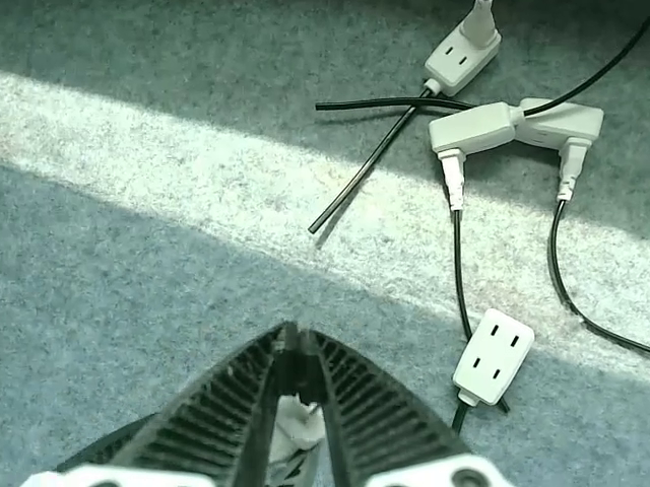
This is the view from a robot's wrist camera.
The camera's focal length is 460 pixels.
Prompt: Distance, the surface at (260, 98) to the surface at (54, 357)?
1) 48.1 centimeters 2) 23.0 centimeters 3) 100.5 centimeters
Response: 2)

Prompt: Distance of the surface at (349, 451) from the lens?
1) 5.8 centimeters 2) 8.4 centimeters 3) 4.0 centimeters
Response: 2)

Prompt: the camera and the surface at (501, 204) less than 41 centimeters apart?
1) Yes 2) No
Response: 1)

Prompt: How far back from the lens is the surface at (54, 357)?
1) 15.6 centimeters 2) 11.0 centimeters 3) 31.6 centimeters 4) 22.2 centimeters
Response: 3)

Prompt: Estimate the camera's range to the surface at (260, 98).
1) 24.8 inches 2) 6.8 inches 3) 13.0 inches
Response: 3)

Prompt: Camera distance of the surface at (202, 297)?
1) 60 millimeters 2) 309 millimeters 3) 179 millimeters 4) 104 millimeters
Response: 2)

